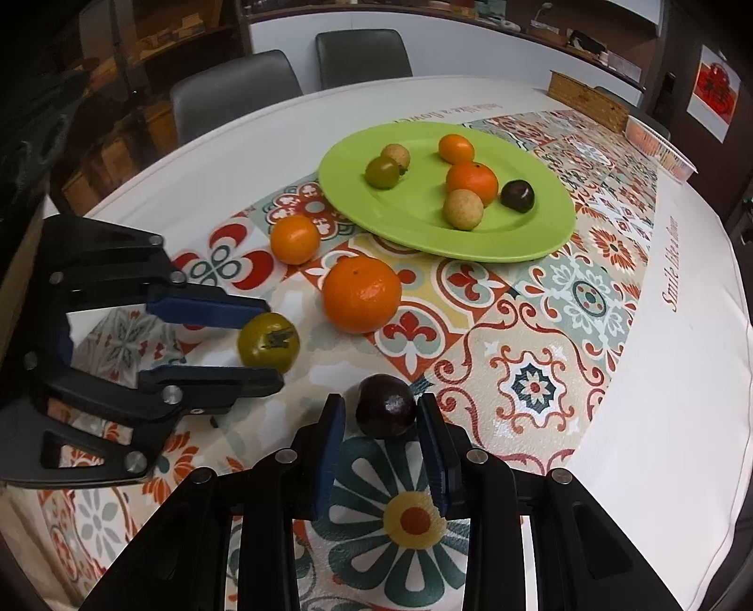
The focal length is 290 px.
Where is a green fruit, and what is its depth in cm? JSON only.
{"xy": [382, 170], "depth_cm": 20.0}
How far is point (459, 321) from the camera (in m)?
0.160
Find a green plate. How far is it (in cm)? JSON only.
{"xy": [406, 213], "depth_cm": 19.9}
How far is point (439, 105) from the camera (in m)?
0.369
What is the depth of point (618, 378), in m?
0.139
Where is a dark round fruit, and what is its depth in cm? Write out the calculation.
Pixel: (385, 412)
Endpoints: (386, 374), (386, 437)
Size in the image = 437 - 374 = 63 px
True size ~ 2.7 cm
Distance = focal length * true size / size in the image = 290 * 2.7 / 63 = 12.4 cm
